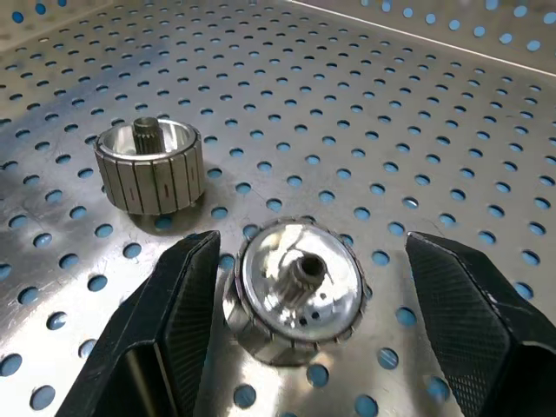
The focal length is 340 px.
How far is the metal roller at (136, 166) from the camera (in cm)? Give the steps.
Actual size ≈ 3.3 cm
Edges: (100, 170), (202, 161)
Apparent size = √((202 − 100)² + (170 − 161)²) = 102 px
Depth = focal length × actual size / apparent size = 340 × 3.3 / 102 = 11.0 cm
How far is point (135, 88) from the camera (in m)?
0.183
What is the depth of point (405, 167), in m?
0.149
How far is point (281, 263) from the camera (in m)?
0.088
